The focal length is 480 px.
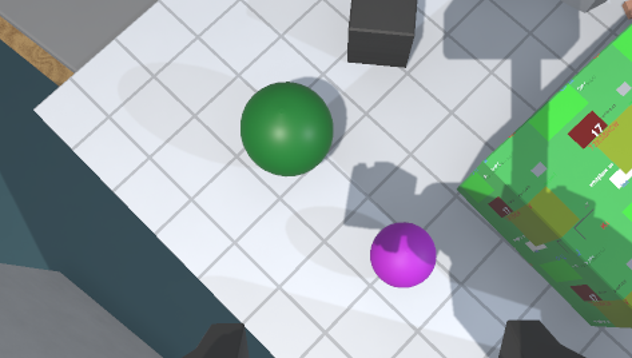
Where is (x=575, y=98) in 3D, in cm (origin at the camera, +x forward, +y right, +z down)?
(26.3, 14.2, -4.3)

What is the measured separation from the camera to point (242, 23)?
0.355 metres

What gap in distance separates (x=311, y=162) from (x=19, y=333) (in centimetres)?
67.9

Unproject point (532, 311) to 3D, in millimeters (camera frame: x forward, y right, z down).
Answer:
(291, 137, 84)

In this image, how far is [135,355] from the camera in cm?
96.5

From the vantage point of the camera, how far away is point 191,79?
34.5cm

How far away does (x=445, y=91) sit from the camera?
1.096ft

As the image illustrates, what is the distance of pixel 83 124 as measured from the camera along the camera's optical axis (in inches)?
13.37

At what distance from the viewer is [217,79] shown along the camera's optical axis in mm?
344

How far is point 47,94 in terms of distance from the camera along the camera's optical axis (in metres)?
1.255

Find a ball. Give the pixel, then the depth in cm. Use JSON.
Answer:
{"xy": [402, 254], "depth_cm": 26.6}

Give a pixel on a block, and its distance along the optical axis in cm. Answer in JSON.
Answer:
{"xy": [382, 19], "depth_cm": 30.5}

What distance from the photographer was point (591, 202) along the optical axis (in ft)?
0.810
